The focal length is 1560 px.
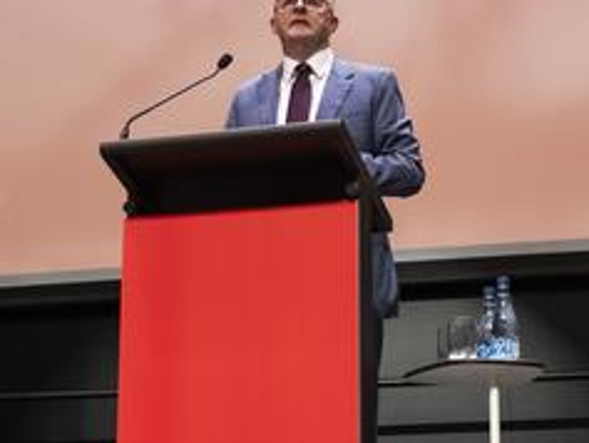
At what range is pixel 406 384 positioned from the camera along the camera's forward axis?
4.25 metres

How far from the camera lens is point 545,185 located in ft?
13.4

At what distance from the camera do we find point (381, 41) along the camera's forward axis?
4272 millimetres

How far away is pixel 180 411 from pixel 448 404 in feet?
7.88

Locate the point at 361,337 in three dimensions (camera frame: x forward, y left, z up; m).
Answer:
(1.97, -0.08, -0.15)

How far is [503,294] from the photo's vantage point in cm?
406

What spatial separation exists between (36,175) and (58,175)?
71 millimetres

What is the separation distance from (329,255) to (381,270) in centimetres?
78

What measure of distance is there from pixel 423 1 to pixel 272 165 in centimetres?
222

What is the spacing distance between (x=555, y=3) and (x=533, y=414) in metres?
1.11

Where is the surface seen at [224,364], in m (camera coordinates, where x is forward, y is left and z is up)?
(2.00, 0.09, -0.18)

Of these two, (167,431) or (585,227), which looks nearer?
(167,431)

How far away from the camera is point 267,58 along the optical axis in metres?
4.34

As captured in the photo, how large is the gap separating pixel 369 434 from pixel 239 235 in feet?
1.02

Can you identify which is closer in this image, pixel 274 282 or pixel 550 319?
pixel 274 282

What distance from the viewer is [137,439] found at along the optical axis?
200 centimetres

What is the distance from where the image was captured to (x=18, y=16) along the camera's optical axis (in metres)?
4.66

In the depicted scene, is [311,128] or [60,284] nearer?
[311,128]

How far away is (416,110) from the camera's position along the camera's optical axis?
421cm

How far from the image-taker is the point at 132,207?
7.03ft

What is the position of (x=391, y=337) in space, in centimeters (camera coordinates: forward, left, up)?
(440, -27, -33)
